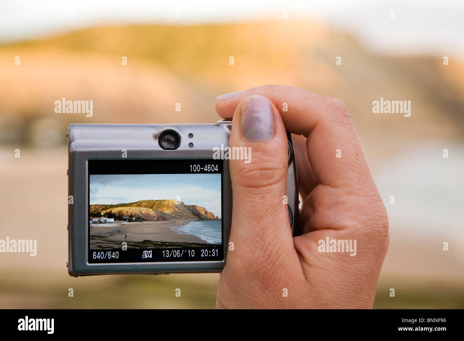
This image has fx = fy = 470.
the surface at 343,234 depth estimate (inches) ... 7.1
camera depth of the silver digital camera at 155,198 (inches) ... 7.1
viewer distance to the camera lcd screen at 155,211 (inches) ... 7.1
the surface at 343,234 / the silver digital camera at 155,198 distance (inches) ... 2.9
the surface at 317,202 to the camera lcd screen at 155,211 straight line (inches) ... 2.6
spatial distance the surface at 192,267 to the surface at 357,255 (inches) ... 2.5
